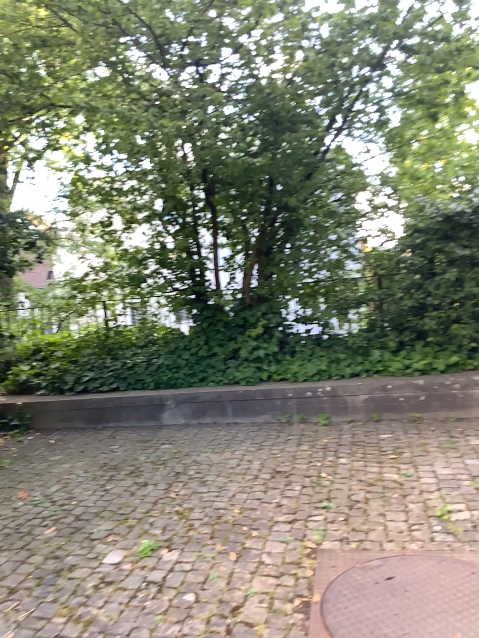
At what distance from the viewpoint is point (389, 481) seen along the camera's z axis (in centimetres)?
334

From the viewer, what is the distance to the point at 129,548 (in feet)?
8.90

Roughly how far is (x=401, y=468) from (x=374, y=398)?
1.26 metres

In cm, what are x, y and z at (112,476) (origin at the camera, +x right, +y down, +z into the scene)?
(-91, 118, 379)

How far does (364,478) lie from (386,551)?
2.95 feet

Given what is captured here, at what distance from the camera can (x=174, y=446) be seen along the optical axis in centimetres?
436

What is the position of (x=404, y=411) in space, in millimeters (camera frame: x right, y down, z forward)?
(1433, 859, 4555)

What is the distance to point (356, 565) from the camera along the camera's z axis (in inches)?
95.3

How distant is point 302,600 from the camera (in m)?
2.18

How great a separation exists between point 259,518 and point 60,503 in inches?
51.3

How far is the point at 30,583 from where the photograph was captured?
2424 mm

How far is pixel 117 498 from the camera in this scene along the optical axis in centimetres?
338

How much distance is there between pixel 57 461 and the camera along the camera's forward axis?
13.7 feet

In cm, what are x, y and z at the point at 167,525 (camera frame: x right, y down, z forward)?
(-40, 120, 295)

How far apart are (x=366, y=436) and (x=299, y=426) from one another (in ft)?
2.18

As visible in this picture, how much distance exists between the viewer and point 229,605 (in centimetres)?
218
